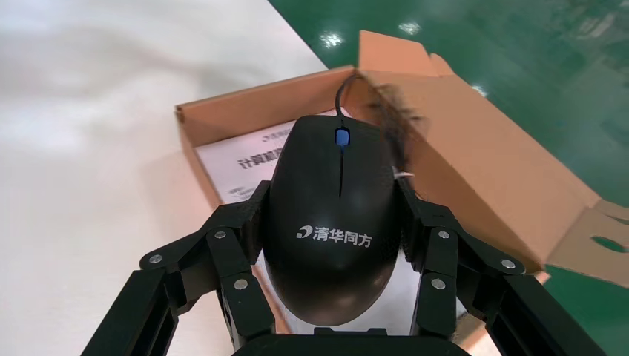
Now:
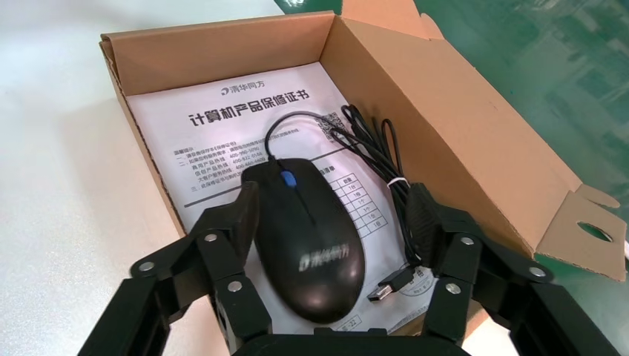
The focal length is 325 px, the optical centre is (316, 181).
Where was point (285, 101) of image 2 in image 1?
hidden
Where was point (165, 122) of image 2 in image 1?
[222, 168]
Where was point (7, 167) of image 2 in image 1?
[104, 208]
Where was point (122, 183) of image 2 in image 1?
[187, 220]
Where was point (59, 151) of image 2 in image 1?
[141, 194]
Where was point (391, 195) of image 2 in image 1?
hidden
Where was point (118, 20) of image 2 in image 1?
[186, 83]
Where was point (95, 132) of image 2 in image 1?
[167, 177]
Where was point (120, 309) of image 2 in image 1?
on the gripper
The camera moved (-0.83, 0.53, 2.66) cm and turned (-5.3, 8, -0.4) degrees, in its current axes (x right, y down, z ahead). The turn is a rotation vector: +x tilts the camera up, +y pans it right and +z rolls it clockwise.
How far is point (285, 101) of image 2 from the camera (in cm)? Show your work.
Match in image 1: hidden, so can't triangulate
Depth ≈ 26.6 cm
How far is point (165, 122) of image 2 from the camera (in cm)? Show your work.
Match in image 1: (222, 168)
Lens distortion: small
Without the rotation = (222, 168) rotated by (5.3, -8, 0.4) degrees = (170, 135)
Disparity in y = 135 - 122 = 13 px
Pixels from centre = 135 - 181 = -46 px
Depth = (focal length * move down - pixels from centre * move ahead) / disparity = (325 * 0.53 - (-46) * 2.66) / 13 = (172.25 - (-122.36)) / 13 = 294.61 / 13 = 22.7 cm
